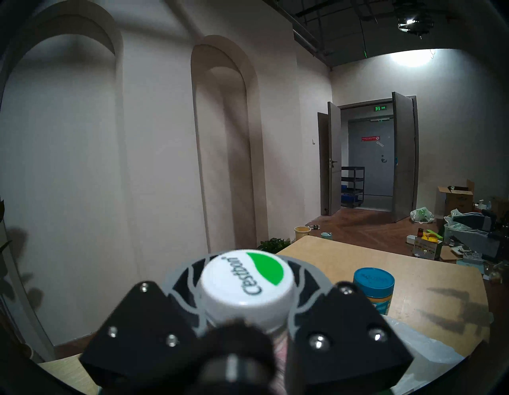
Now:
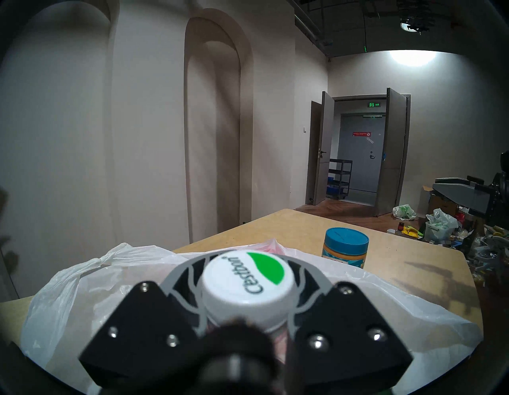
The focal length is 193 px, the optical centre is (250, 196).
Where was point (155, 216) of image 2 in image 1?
[175, 244]
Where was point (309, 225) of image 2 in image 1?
[331, 254]
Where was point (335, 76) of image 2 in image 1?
[339, 84]
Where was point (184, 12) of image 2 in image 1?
[188, 41]
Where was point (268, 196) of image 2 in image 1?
[283, 212]
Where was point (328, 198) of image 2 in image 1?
[343, 207]
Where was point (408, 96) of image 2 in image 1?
[414, 98]
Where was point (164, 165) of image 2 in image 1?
[181, 193]
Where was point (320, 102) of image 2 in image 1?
[326, 112]
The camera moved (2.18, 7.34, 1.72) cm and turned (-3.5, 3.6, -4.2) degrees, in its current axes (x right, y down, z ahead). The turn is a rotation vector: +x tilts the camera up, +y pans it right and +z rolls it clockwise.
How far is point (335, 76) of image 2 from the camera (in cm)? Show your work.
In image 1: (339, 84)
Lens distortion: too large to triangulate
Depth by eye ~ 391.4 cm
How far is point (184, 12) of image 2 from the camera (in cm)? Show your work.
In image 1: (188, 41)
Lens distortion: too large to triangulate
Depth by eye ~ 117.8 cm
